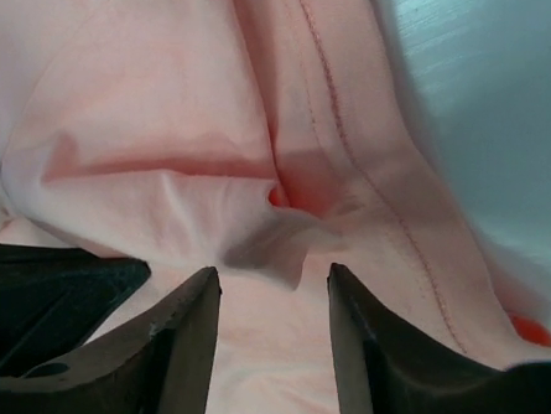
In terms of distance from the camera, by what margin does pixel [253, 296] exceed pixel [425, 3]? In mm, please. around 102 millimetres
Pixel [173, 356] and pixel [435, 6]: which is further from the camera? pixel [435, 6]
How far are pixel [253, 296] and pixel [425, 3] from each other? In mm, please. around 141 millimetres
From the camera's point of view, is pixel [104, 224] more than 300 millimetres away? nope
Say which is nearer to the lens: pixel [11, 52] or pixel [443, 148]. pixel [443, 148]
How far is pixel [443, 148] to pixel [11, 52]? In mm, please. around 177 millimetres
